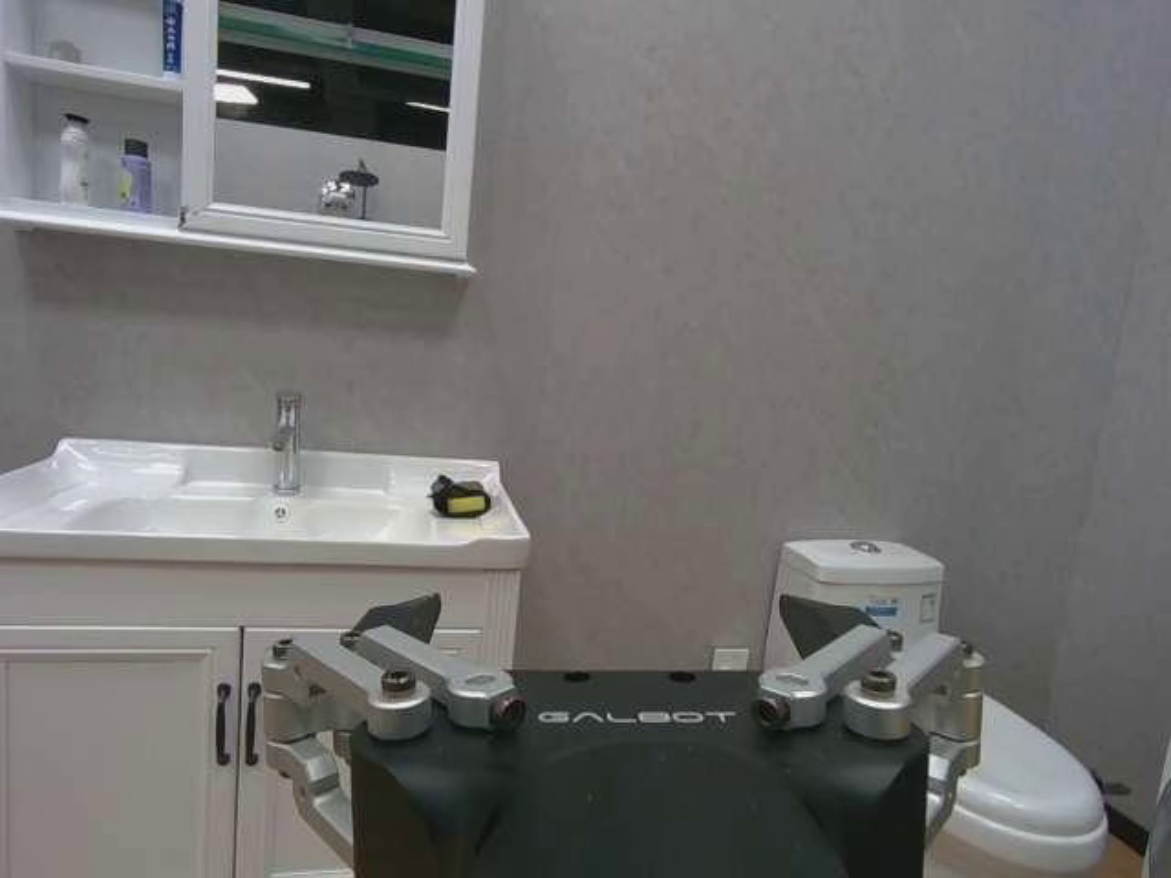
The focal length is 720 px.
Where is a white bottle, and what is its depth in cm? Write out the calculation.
Location: (75, 136)
Endpoints: (75, 114), (75, 203)
Span in pixels = 203 - 114 = 89 px
True span ≈ 14.5 cm
Depth = focal length * true span / span in pixels = 720 * 14.5 / 89 = 117.3 cm
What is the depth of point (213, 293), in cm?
131.6
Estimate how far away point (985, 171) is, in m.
1.619
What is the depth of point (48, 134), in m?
1.217
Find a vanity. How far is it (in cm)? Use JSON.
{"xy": [156, 562], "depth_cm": 93.1}
